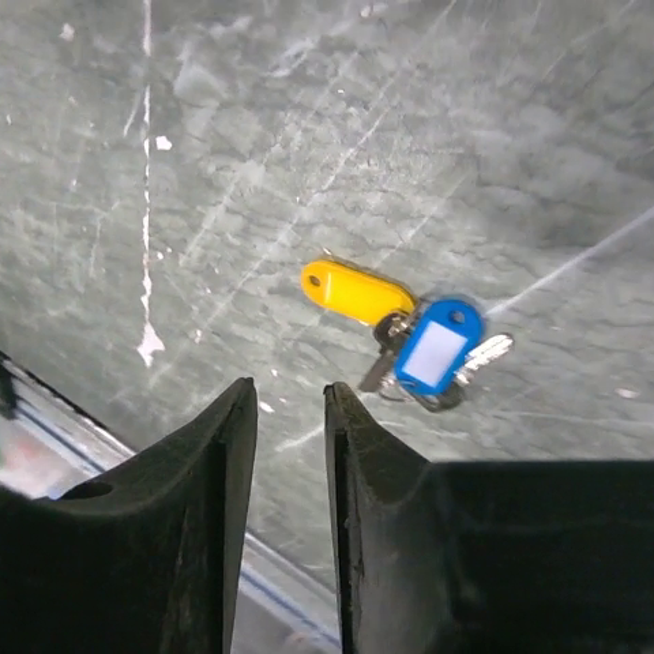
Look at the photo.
1. Should an alarm that triggers when the blue key at 438,348 is right of the gripper in the camera view stay silent? Format: JSON
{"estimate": "no"}
2. To grab the blue key at 438,348, should the gripper head left or right in the camera's view? Format: JSON
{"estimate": "right"}
